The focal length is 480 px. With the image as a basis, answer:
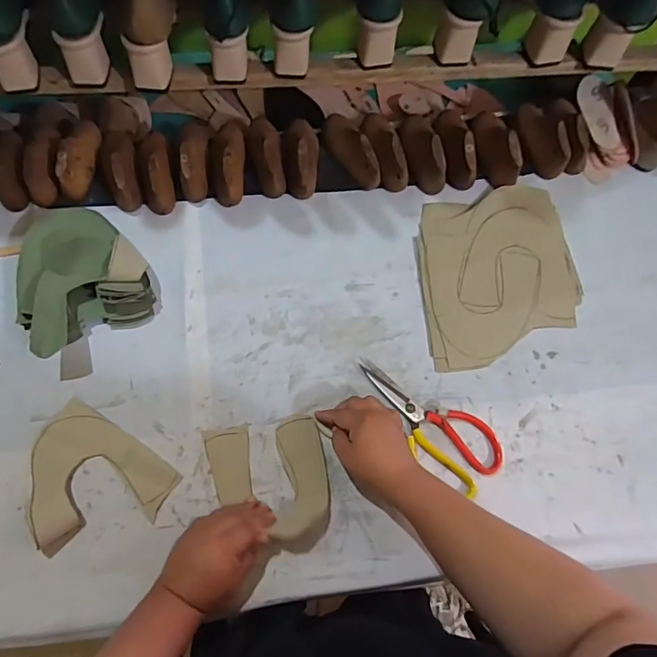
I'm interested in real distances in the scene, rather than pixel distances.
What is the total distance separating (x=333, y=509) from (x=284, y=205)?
17.54 inches

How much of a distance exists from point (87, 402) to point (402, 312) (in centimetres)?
44.5

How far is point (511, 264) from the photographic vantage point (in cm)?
71.5

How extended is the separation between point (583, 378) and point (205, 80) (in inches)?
25.81

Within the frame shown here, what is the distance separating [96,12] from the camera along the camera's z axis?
0.62 meters

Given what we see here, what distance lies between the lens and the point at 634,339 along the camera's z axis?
68.4 centimetres

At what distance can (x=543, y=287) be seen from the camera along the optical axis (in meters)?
0.71

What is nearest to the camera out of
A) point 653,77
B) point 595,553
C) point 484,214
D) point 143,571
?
point 143,571

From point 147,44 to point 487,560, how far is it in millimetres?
686

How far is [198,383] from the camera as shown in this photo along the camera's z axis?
0.62 metres

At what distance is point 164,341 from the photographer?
2.094 feet

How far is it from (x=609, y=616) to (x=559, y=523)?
222 mm

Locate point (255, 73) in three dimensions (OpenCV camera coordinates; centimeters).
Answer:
(-10.6, -34.6, 68.7)

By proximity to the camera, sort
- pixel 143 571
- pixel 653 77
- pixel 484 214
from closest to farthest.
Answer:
pixel 143 571
pixel 484 214
pixel 653 77

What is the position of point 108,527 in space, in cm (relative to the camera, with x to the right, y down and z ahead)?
(-27.2, 24.6, 54.3)

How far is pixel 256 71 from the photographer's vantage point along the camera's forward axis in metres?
0.69

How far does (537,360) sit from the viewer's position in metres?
0.67

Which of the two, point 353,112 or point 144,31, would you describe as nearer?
point 144,31

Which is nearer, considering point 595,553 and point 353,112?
point 595,553

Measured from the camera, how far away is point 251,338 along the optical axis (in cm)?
65.2

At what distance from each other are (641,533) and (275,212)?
2.101 feet

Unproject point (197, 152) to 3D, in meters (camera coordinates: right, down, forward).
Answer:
(-0.199, -0.257, 0.718)
